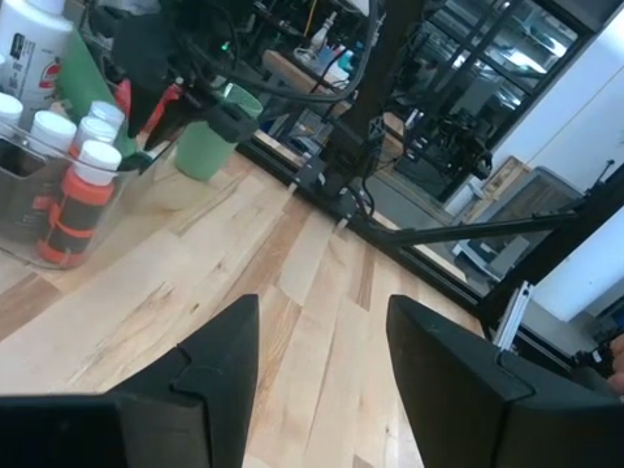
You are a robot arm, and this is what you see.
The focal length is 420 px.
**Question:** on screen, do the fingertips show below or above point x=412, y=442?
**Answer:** above

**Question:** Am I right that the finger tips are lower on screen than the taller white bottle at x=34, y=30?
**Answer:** yes

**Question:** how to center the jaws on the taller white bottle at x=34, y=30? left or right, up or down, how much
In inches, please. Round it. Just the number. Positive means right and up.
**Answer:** -8, +4

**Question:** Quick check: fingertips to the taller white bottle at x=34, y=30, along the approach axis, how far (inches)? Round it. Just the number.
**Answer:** 10

